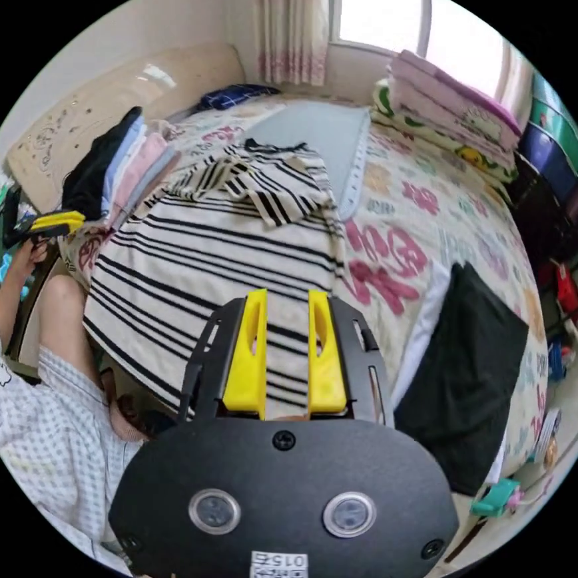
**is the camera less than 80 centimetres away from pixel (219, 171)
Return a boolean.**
true

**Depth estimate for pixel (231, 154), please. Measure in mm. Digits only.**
489

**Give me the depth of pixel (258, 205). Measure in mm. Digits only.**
357

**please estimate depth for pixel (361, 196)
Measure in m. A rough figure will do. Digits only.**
0.43

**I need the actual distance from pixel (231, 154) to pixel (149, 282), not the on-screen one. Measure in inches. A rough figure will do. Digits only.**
18

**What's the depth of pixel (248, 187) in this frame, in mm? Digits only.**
408

